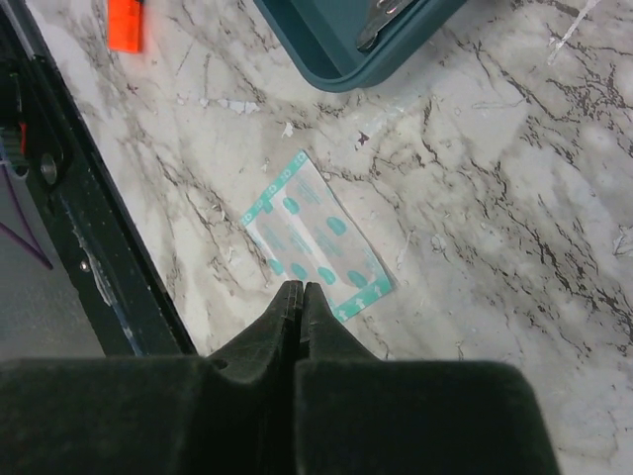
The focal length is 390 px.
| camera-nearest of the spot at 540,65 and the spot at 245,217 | The spot at 540,65 |
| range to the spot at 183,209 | 11.1 inches |
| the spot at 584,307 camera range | 5.9 inches |
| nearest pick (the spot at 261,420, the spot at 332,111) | The spot at 261,420 |
